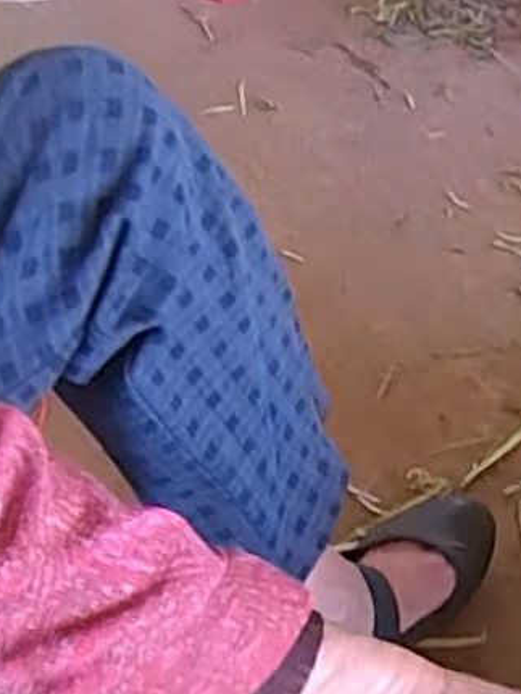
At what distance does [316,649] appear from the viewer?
37.6 centimetres

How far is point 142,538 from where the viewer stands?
1.185 feet

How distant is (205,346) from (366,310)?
1.500ft

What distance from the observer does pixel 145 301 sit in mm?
464

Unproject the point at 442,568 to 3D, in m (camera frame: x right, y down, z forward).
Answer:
(0.123, 0.149, 0.656)

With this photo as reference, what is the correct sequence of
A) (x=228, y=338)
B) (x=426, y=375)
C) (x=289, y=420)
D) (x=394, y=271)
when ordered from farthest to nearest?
1. (x=394, y=271)
2. (x=426, y=375)
3. (x=289, y=420)
4. (x=228, y=338)

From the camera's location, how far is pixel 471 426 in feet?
2.721

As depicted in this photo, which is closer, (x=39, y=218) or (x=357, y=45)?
(x=39, y=218)

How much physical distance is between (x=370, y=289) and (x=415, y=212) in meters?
0.139

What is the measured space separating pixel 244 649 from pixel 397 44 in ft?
3.718

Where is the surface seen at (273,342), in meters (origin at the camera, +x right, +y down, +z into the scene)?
(0.008, -0.002, 0.571)

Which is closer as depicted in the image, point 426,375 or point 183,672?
point 183,672

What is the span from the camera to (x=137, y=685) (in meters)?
0.355

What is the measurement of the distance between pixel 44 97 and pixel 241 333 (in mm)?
160

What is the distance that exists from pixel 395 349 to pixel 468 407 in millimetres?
95

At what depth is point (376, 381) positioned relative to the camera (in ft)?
2.873

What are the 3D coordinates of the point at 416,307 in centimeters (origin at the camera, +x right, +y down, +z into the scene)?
(15.3, -3.9, 95.2)

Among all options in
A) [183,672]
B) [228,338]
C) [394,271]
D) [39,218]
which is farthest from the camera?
[394,271]

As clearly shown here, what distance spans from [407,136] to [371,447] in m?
0.505

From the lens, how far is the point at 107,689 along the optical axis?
35.5 cm

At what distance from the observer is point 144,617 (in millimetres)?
344

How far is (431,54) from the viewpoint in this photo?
1.315 m

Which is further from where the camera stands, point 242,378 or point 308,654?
point 242,378
